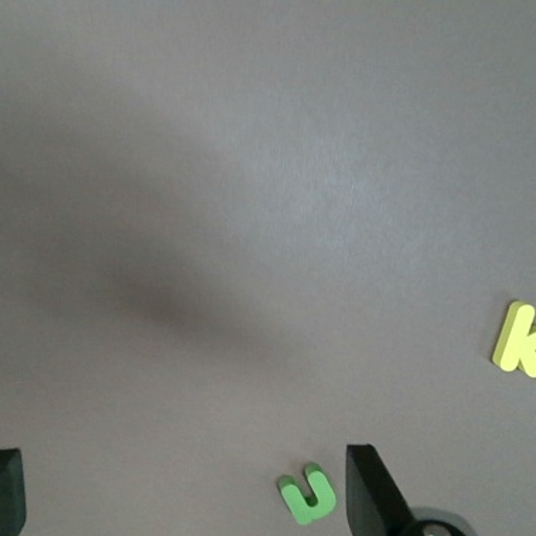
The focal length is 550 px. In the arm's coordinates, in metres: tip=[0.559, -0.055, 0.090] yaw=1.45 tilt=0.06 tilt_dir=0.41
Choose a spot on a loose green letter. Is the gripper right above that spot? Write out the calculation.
Loose green letter: at (309, 492)
Going straight down, the gripper lands at: (190, 349)
Gap right in the picture ~ 0.058 m
Gap up in the picture ~ -0.077 m
Picture right, in the arm's axes = (cos(yaw), sin(yaw)) = (cos(1.45), sin(1.45)) = (0.121, 0.993)
Picture up, in the arm's axes = (-sin(yaw), cos(yaw)) = (-0.993, 0.121)
Move = gap right * picture right + gap up * picture up = 0.058 * (0.121, 0.993) + (-0.077) * (-0.993, 0.121) = (0.083, 0.048) m
Target = tip + move = (0.559, -0.055) + (0.083, 0.048) = (0.642, -0.007) m
Length of the move = sqrt(0.083**2 + 0.048**2) = 0.096 m
Lined up (within 0.02 m)? 0.096 >= 0.02, so no
